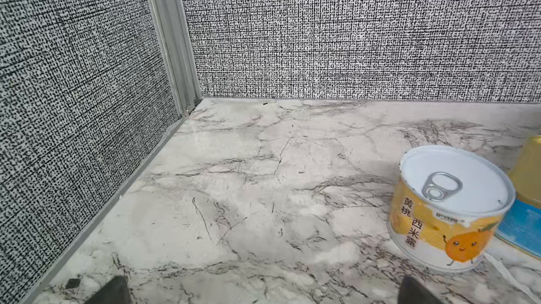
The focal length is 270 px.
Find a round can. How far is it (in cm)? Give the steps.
Pixel: (453, 199)
Edge pixels: (413, 258), (472, 153)
Apparent size = sqrt((472 - 413)**2 + (258 - 153)**2) = 120 px
Physical size ~ 9.3 cm
Distance from the camera = focal length * physical size / apparent size = 270 * 9.3 / 120 = 20.9 cm
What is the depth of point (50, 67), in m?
0.316
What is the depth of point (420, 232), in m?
0.204
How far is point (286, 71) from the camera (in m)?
0.490
